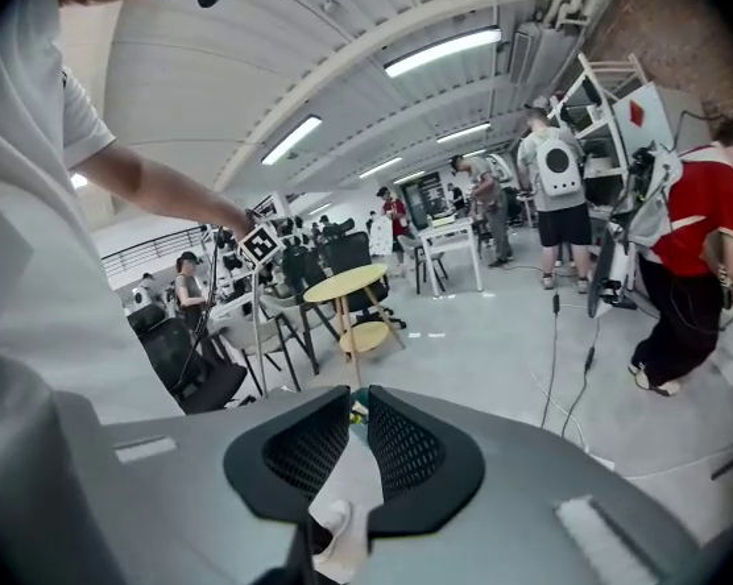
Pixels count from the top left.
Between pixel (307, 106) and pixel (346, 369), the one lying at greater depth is pixel (307, 106).
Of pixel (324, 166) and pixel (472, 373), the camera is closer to pixel (472, 373).
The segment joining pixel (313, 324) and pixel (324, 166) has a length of 3.81 m.
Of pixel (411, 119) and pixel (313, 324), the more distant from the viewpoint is pixel (411, 119).
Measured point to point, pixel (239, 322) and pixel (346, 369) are 0.89 m apart.
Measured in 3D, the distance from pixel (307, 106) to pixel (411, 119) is 1.91 m.
